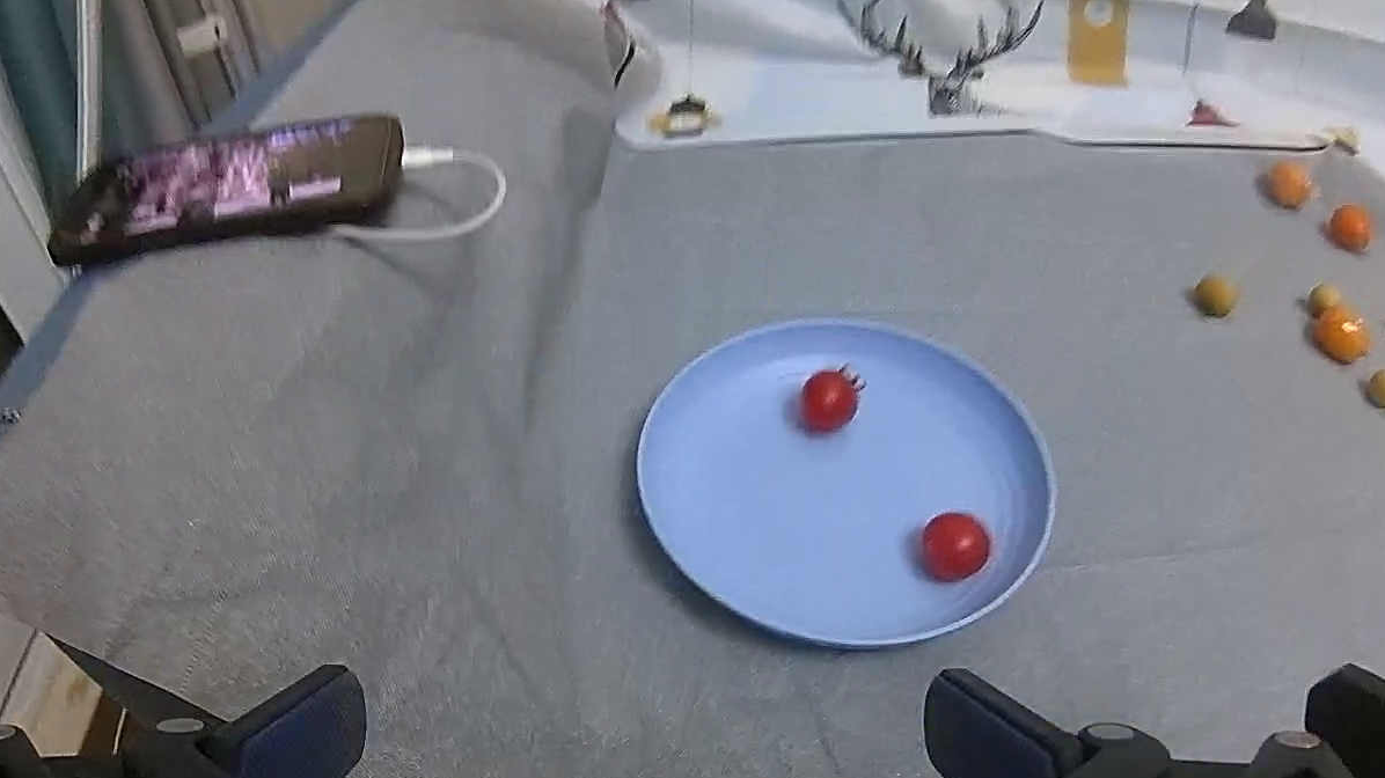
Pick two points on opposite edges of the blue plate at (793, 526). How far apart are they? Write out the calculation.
Physical size ≈ 20.0 cm
Edge pixels: (647, 418), (1044, 550)
Size in the image = √((1044 − 647)² + (550 − 418)²) = 418 px
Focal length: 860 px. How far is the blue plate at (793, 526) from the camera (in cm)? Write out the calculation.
Depth = focal length × physical size / size in the image = 860 × 20.0 / 418 = 41.1 cm
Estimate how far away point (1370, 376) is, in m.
0.438
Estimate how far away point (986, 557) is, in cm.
37.1
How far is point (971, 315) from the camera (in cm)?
50.2
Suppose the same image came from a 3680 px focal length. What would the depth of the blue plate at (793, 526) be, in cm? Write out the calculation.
Depth = focal length × physical size / size in the image = 3680 × 20.0 / 418 = 176.1 cm
